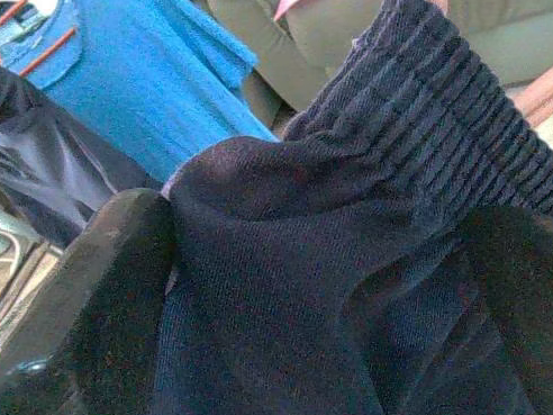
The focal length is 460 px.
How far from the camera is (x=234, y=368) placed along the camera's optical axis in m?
0.088

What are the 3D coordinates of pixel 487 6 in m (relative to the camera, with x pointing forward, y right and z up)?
(0.792, 0.384, 0.368)

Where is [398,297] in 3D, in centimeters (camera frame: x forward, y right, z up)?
(9.5, 2.6, -1.9)

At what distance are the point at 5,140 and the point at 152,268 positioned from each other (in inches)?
25.16

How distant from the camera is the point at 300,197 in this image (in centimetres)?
9.1

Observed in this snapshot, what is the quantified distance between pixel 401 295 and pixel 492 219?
0.024 metres

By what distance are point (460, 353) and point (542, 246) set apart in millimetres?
39

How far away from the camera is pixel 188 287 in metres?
0.091

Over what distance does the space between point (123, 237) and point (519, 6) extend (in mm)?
921

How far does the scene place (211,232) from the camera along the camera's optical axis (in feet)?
0.284

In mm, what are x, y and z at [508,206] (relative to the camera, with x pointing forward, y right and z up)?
(89, 47, 0)

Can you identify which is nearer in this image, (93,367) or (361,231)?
(93,367)

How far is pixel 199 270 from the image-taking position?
0.288ft

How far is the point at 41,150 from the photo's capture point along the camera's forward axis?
0.634m

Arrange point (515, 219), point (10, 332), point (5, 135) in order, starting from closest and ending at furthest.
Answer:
point (10, 332) < point (515, 219) < point (5, 135)

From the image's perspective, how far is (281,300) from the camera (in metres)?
0.085

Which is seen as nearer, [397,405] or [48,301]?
[48,301]

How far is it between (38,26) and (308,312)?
0.839 metres

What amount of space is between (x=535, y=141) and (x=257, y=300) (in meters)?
0.068

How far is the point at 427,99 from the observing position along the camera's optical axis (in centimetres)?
8.7

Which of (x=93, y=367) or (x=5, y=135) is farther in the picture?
(x=5, y=135)

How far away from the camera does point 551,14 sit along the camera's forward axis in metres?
0.783

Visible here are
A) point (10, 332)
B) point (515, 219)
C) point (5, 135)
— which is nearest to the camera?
point (10, 332)
